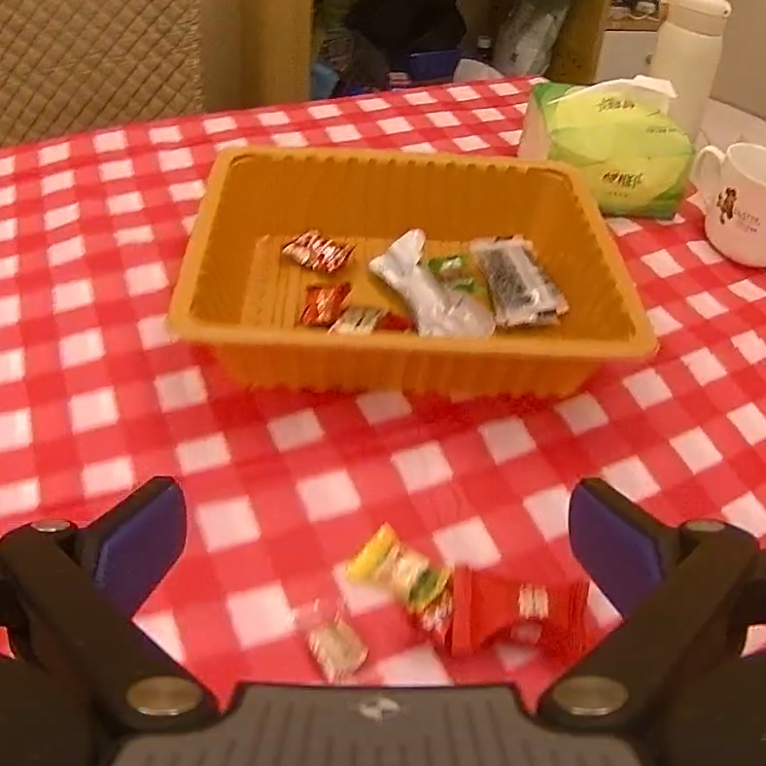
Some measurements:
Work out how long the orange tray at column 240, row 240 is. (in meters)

0.275 meters

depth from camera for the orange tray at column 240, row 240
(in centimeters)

50.3 centimeters

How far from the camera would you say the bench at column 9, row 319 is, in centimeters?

45.8 centimeters

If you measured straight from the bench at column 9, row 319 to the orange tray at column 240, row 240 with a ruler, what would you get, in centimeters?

17.5 centimeters

